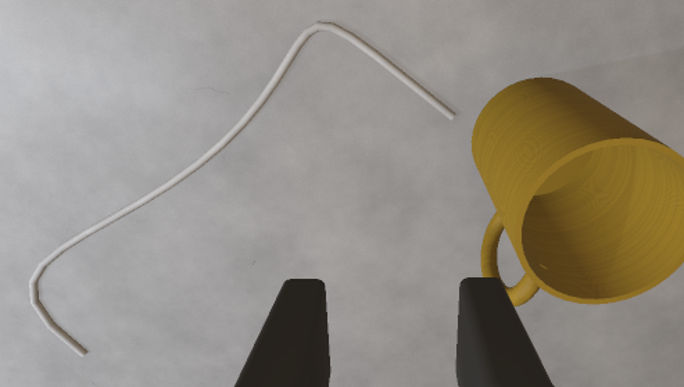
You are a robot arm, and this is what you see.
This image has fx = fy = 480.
### Compared with the mug at (590, 203), is point (298, 186) closer to the camera?
[a] No
[b] Yes
a

### Could you figure out which of point (407, 6) and point (572, 305) is farther away?
[a] point (407, 6)
[b] point (572, 305)
b

### How far is point (79, 199) from me, looking through this camera?
[a] 21.3 centimeters
[b] 34.7 centimeters
b

### What's the z-distance of point (447, 67) from the camera?
[a] 3.9 centimeters
[b] 14.7 centimeters
[c] 28.6 centimeters
[d] 7.5 centimeters
c

### In this photo, does point (548, 358) lie less than 17 centimeters from the point the shot was taken from?
[a] Yes
[b] No
b

### is point (357, 217) further away than 20 centimeters from cam
[a] No
[b] Yes
b

